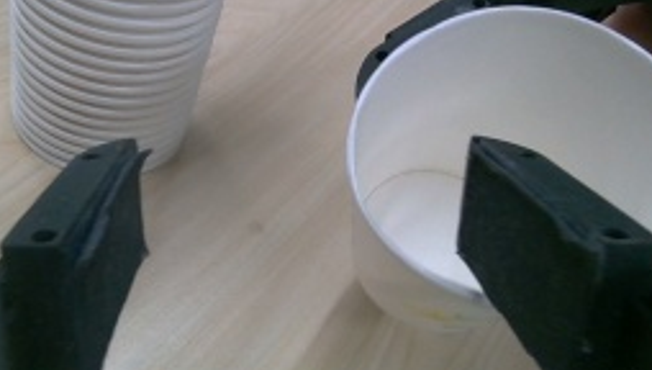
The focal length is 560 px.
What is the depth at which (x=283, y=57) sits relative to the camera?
1.005 feet

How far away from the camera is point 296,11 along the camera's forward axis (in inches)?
13.59

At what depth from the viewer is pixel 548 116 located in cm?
15.3

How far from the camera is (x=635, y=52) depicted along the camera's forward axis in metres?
0.132

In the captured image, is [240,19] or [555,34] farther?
[240,19]

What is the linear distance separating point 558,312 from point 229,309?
13.5cm

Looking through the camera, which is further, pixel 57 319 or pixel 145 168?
pixel 145 168

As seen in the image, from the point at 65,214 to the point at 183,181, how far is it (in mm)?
154

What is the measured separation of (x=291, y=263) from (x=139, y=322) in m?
0.063

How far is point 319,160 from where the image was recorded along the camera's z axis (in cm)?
26.4

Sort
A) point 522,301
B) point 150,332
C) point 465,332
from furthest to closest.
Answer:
point 465,332 > point 150,332 > point 522,301

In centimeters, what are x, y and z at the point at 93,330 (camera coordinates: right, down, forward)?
(-3.2, 2.0, 7.5)

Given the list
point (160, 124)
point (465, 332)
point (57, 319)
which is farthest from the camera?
point (465, 332)

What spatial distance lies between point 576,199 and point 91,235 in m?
0.067

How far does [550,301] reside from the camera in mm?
82

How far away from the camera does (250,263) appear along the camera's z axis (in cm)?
21.1

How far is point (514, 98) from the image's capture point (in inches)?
6.07

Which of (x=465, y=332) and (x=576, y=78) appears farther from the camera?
(x=465, y=332)

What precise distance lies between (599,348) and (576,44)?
85mm

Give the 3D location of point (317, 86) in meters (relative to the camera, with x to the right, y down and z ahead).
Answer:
(-0.006, -0.054, 0.302)

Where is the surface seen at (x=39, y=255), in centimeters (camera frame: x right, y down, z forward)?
(-3.5, 0.9, 6.4)

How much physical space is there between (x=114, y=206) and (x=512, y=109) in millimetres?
114

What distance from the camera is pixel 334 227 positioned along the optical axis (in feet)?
0.790
